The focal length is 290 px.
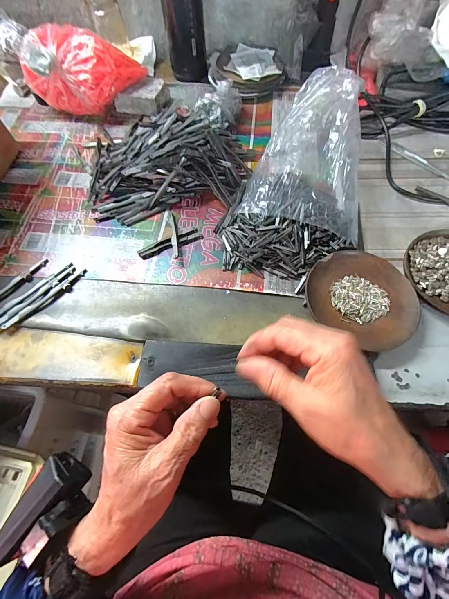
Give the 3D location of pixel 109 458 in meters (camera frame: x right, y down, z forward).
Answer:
(-0.076, 0.106, 0.190)

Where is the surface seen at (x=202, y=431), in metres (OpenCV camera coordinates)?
(-0.015, 0.091, 0.197)

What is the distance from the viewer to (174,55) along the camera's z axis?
0.49 metres

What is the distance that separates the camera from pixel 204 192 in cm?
39.8

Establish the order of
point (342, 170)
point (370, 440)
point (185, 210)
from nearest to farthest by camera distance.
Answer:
point (370, 440) → point (342, 170) → point (185, 210)

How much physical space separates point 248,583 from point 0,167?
58.2cm

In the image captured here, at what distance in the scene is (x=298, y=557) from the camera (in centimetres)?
30.6

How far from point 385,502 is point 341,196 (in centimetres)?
30.6

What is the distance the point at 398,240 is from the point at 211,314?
0.833 ft

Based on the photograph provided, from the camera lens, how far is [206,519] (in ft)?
1.16

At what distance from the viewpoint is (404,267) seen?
0.33m

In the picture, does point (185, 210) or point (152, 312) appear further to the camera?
point (185, 210)

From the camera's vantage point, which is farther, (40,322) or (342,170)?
(342,170)

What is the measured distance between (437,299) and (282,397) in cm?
23.4

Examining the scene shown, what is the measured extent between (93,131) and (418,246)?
1.653 feet

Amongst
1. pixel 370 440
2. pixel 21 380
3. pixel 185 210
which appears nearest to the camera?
pixel 370 440

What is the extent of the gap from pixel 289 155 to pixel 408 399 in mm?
301

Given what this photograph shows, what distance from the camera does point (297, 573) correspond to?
0.907ft

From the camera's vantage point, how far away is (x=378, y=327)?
29.4 cm

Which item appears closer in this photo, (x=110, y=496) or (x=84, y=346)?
(x=110, y=496)

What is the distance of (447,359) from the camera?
0.29m

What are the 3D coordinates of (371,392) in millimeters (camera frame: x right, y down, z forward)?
(90, 57, 177)

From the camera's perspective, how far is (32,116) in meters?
0.49
